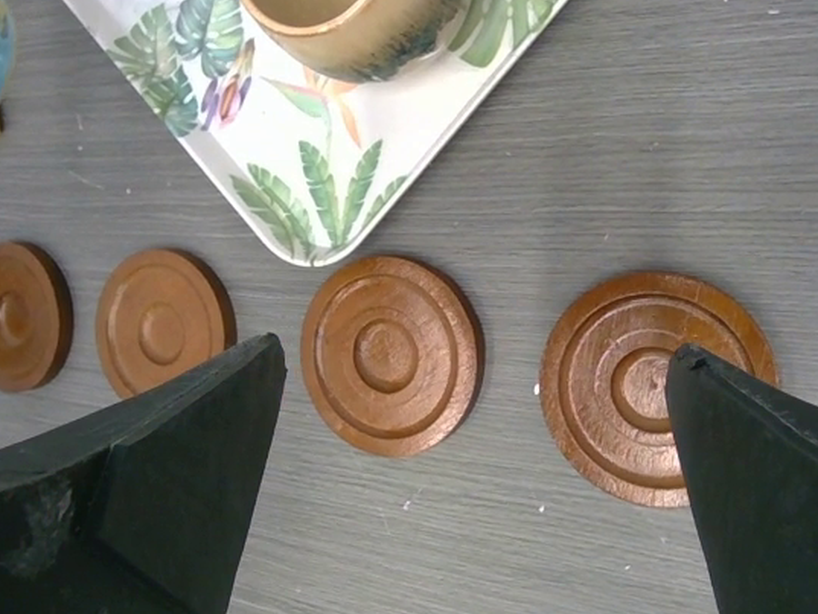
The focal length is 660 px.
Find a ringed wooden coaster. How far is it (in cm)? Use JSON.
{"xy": [651, 311], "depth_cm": 30.4}
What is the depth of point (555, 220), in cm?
32.9
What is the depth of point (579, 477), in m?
0.330
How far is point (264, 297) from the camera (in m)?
0.399
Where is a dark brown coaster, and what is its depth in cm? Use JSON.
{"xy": [14, 303], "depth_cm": 47.2}
